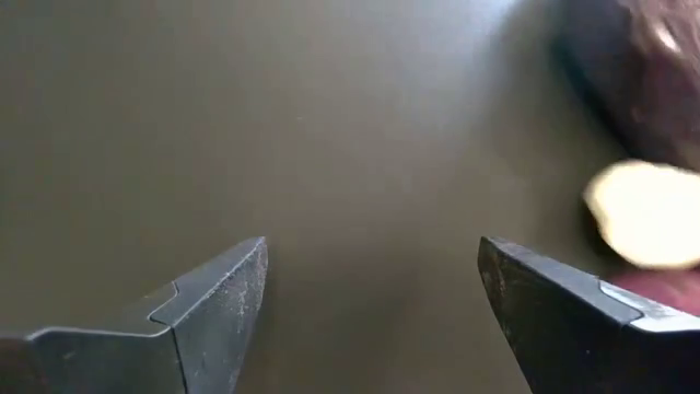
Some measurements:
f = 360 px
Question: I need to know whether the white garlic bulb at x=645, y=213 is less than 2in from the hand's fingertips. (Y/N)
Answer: N

